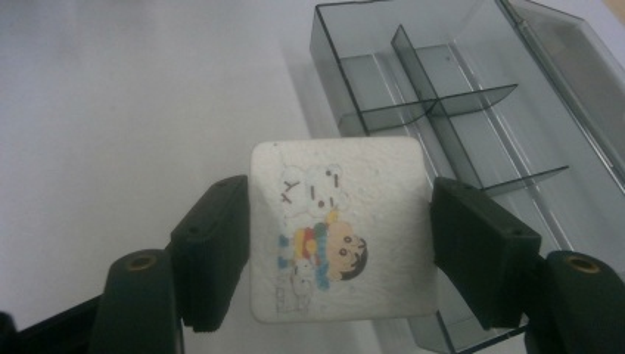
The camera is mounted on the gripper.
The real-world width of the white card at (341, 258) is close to 51 mm.
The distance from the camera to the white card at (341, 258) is 88 mm.
